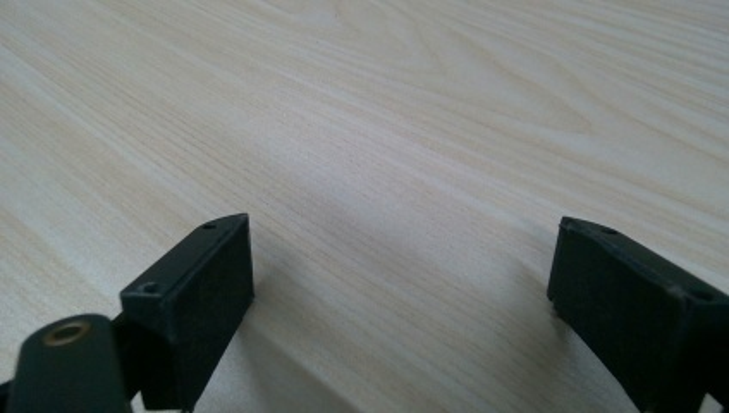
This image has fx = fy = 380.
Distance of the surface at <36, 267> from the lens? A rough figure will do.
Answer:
Roughly 10cm
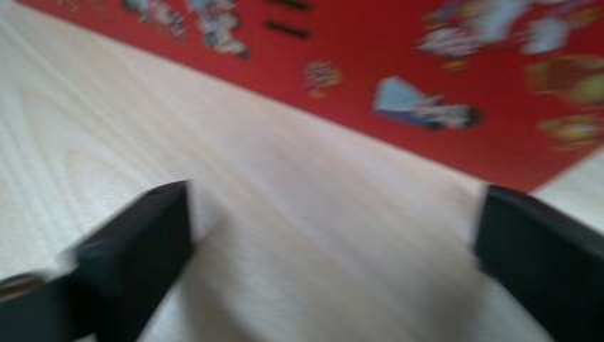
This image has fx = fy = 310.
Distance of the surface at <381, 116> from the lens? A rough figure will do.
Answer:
Roughly 10cm
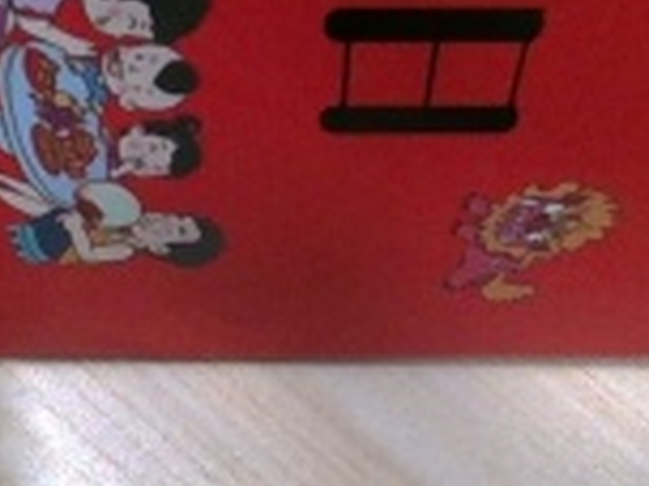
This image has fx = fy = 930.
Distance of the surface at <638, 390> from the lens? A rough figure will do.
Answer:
Roughly 10cm
